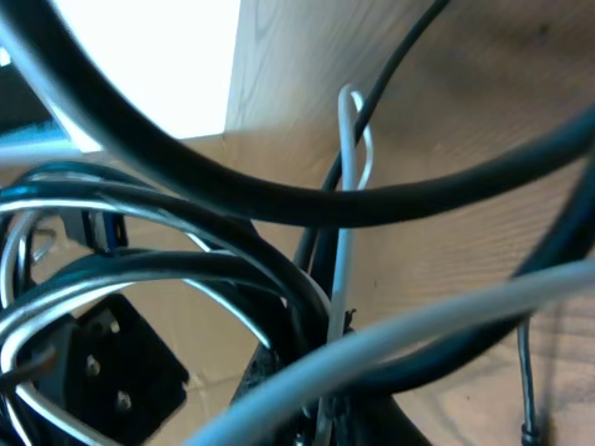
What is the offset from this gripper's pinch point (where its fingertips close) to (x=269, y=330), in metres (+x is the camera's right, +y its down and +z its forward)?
(-0.005, -0.012, -0.010)

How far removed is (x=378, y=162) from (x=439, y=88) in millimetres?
88

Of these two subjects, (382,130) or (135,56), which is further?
(135,56)

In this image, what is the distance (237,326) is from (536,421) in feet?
2.675

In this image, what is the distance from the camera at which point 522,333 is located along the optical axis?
202mm

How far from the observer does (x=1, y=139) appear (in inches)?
36.88

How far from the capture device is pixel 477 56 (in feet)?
0.640

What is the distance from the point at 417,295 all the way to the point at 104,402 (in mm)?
209

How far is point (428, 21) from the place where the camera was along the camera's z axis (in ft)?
0.726

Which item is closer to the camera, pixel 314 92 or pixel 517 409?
pixel 517 409

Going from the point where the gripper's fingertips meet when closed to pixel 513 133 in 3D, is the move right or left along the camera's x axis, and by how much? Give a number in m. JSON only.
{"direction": "right", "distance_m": 0.100}

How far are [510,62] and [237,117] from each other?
68.4 centimetres

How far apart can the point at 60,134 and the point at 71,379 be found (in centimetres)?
96.4

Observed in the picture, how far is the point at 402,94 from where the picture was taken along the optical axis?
262 millimetres

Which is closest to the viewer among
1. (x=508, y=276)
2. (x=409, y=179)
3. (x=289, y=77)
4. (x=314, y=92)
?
(x=508, y=276)

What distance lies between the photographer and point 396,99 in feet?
0.884

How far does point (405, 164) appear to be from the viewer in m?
0.273

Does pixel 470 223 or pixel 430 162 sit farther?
pixel 430 162

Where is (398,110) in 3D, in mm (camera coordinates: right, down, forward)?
(68, -75, 269)

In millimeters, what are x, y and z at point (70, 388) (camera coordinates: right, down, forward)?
(-92, 67, 161)

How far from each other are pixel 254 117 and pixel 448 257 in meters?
0.491

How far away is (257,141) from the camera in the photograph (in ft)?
2.281

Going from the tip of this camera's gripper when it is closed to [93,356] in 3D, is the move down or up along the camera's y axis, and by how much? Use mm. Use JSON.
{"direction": "down", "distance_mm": 27}

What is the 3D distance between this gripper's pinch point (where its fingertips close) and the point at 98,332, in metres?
0.134

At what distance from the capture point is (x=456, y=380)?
266 millimetres

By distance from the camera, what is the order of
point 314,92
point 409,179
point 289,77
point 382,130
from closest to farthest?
1. point 409,179
2. point 382,130
3. point 314,92
4. point 289,77

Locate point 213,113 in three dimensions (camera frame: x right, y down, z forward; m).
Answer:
(-0.199, -0.262, 0.957)
